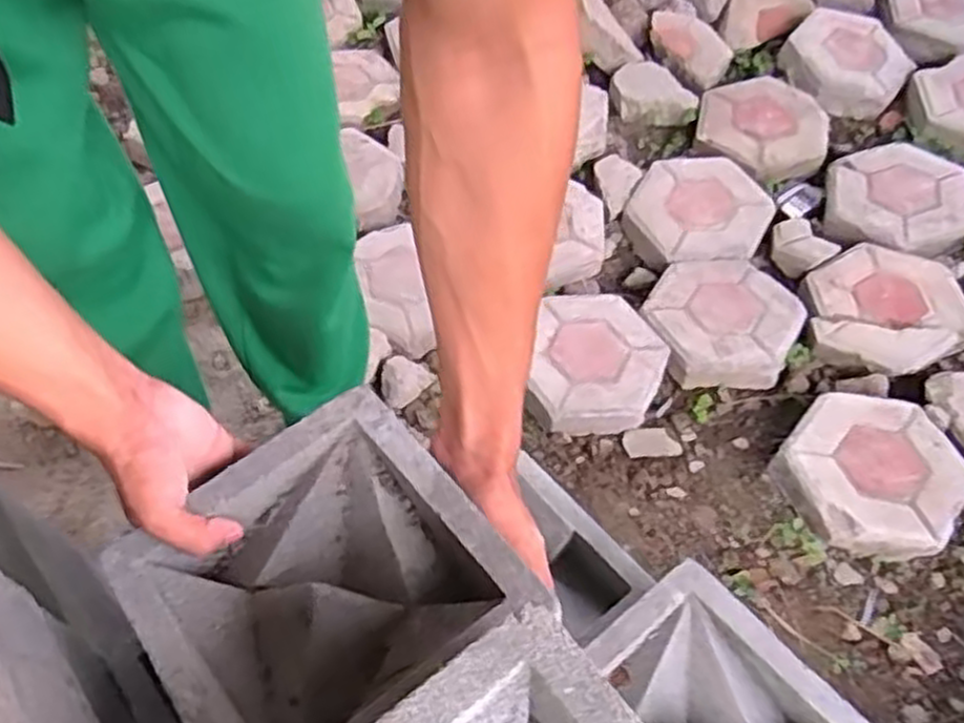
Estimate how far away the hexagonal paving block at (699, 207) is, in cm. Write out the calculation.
Edge pixels: (622, 213), (775, 213)
Real span ≈ 23.5 cm
Apparent span = 775 - 622 = 153 px
Focal length ≈ 810 px
Distance from the camera = focal length * real span / apparent span = 810 * 23.5 / 153 = 124.4 cm
